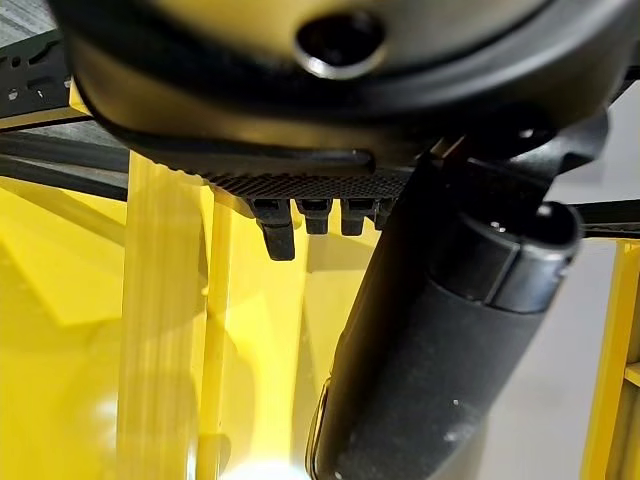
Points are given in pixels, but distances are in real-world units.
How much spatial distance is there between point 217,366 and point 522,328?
15.5cm

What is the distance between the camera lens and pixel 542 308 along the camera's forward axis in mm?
59

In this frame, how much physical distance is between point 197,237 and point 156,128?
3.63 inches

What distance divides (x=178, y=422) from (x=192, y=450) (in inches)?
0.63

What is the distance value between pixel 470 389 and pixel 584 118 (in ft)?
0.185

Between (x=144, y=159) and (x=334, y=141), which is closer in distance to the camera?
(x=334, y=141)

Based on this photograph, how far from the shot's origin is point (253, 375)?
0.680ft

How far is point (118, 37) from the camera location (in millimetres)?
45

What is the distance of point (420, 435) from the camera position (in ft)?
0.236

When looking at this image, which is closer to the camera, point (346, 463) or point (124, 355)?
point (346, 463)

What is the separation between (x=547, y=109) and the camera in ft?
0.165

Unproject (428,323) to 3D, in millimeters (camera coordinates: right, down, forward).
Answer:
(20, 15, 64)

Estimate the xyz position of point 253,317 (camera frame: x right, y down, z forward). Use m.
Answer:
(-0.053, 0.042, 0.197)

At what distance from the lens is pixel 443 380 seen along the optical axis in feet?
0.218

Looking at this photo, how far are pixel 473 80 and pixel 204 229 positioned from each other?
0.133 metres

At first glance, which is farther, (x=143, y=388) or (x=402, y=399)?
(x=143, y=388)

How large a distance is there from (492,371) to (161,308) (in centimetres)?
14.6

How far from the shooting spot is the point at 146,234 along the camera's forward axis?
0.141 m

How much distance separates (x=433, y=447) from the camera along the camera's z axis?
0.073 m

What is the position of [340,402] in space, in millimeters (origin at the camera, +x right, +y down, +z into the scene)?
(1, 39, 80)

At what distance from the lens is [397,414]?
0.072 metres
